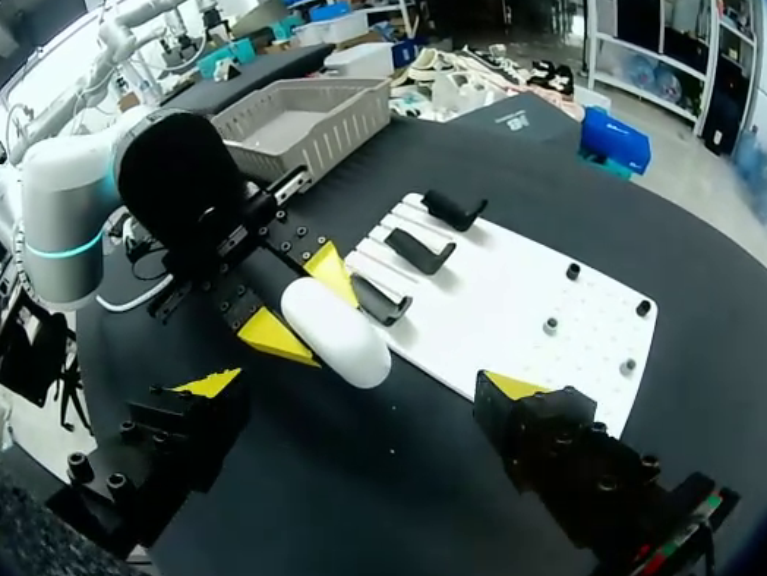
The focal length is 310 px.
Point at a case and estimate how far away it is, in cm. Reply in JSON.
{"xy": [335, 331], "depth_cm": 11.3}
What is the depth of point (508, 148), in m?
0.38
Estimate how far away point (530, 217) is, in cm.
29.6
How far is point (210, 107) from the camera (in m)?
1.02
